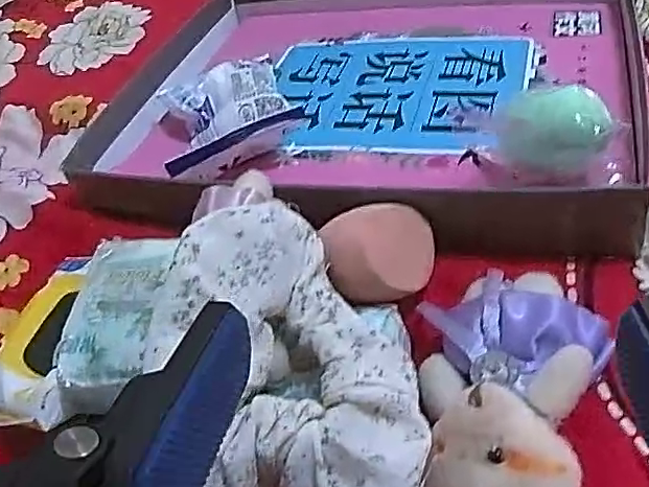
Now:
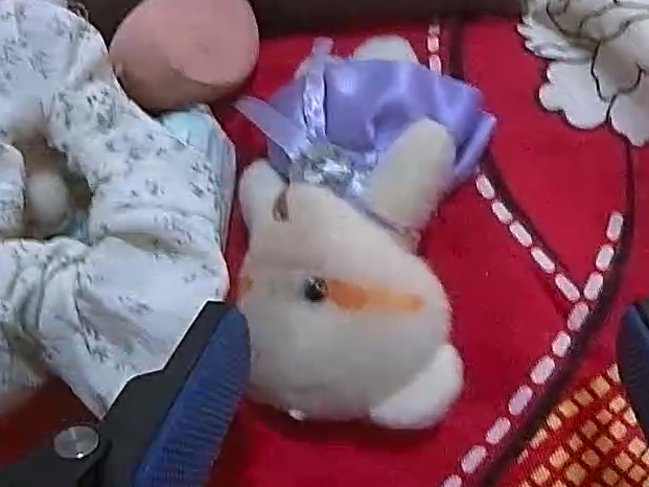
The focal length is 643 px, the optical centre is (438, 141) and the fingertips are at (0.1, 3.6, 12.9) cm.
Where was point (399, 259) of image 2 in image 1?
[551, 439]
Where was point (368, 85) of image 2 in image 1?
[532, 313]
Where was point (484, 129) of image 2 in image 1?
[607, 349]
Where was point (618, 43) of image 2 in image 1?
out of view
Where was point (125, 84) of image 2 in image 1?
[331, 277]
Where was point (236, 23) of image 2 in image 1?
[421, 243]
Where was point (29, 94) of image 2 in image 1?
[282, 286]
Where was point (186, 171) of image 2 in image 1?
[399, 361]
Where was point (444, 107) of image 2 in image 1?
[583, 332]
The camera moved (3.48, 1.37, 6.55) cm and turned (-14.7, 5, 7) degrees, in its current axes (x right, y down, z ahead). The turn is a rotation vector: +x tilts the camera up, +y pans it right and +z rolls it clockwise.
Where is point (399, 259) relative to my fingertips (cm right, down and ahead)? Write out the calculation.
Match in image 1: (551, 439)
Lens distortion: too large to triangulate
Depth by eye ≈ 13.3 cm
Right of the camera = (x - centre x) * depth / focal length = (399 - 438) * 13.3 / 643 = -0.8 cm
Down from the camera = (y - centre y) * depth / focal length = (259 - 141) * 13.3 / 643 = 2.4 cm
From the fingertips = (right, down, depth) - fingertips = (-0.8, 2.4, 13.3) - (0.1, 3.6, 12.9) = (-0.9, -1.2, 0.4) cm
Between the fingers? maybe
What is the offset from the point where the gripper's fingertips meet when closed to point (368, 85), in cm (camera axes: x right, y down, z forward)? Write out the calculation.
Match in image 1: (532, 313)
Lens distortion: small
Without the rotation = (532, 313) rotated by (14.7, -5, -7) degrees = (483, 135)
Shift in x = 483 - 368 = 115 px
Pixels from centre = 483 - 438 = 45 px
Depth = (focal length * move right - pixels from centre * move ahead) / shift = (643 * 3.48 - 45 * 6.55) / 115 = (2237.64 - 294.75) / 115 = 1942.89 / 115 = 16.9 cm
Right of the camera = (x - centre x) * depth / focal length = (368 - 438) * 16.9 / 643 = -1.8 cm
Down from the camera = (y - centre y) * depth / focal length = (85 - 141) * 16.9 / 643 = -1.5 cm
From the fingertips = (right, down, depth) - fingertips = (-1.8, -1.5, 16.9) - (0.1, 3.6, 12.9) = (-1.9, -5.1, 4.0) cm
Between the fingers? no
